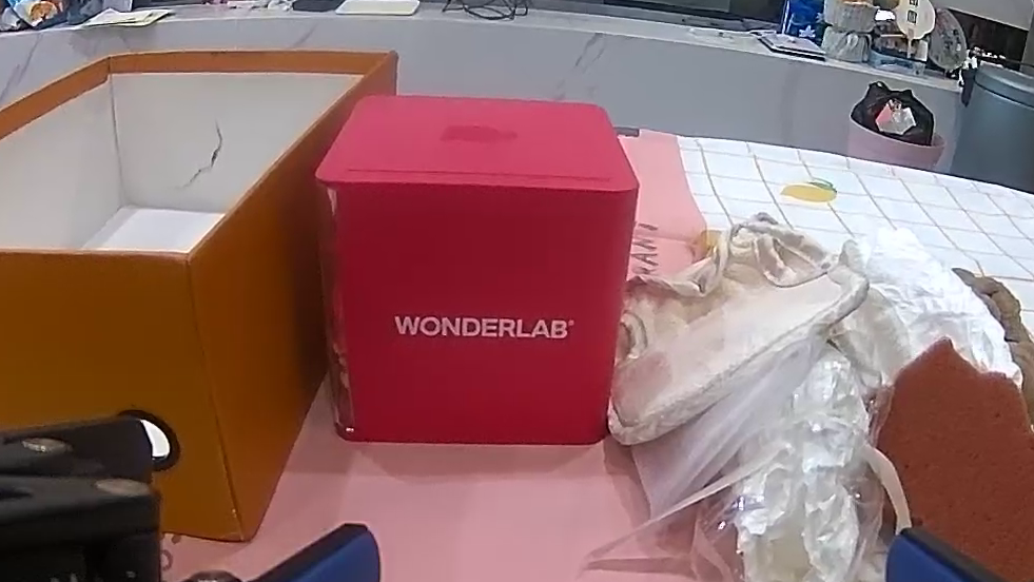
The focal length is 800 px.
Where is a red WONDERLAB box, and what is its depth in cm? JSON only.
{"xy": [473, 277], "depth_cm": 28.7}
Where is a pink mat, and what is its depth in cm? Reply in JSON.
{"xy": [490, 519], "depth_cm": 29.5}
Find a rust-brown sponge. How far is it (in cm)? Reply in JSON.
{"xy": [998, 458], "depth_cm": 28.2}
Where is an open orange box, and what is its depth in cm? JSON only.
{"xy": [56, 318], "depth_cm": 20.3}
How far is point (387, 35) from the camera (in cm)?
168.4
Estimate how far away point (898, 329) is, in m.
0.372
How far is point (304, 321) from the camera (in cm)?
31.8
